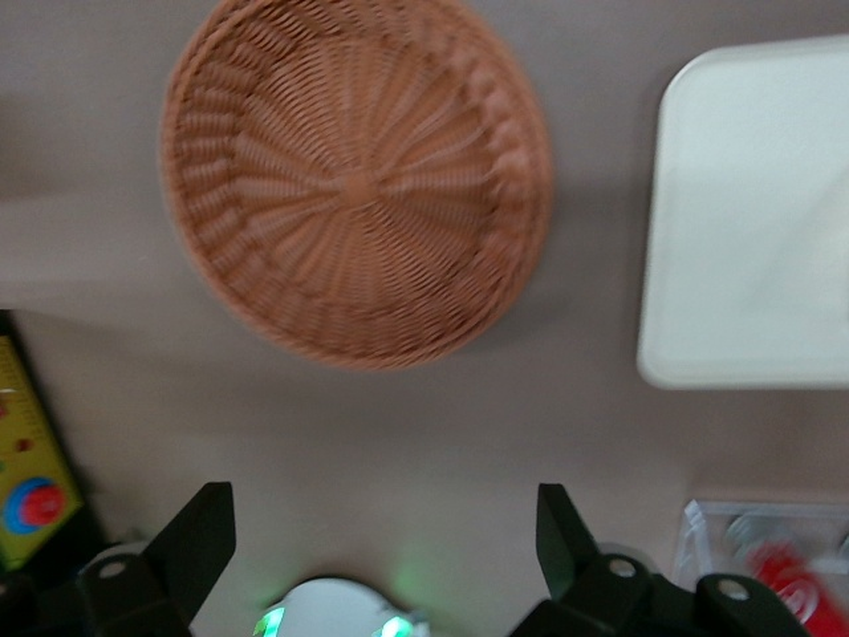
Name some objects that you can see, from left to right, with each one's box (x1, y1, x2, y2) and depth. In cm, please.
1. yellow control box: [0, 336, 84, 571]; 55.1 cm
2. brown wicker basket: [162, 0, 552, 369]; 41.5 cm
3. white plastic tray: [638, 37, 849, 388]; 41.4 cm
4. red can: [728, 516, 849, 637]; 46.8 cm

